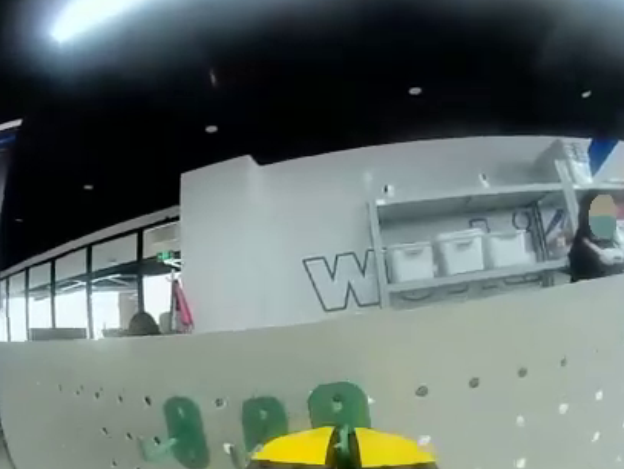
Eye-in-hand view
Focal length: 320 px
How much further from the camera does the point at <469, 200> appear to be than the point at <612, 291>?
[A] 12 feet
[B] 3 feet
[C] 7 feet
C
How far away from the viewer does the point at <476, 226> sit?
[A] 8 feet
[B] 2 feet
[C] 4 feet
A
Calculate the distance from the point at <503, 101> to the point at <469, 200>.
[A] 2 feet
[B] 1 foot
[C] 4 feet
C
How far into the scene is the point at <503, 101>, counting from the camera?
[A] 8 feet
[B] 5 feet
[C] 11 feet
A
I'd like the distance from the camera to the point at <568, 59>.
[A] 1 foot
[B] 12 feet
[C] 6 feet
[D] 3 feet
C
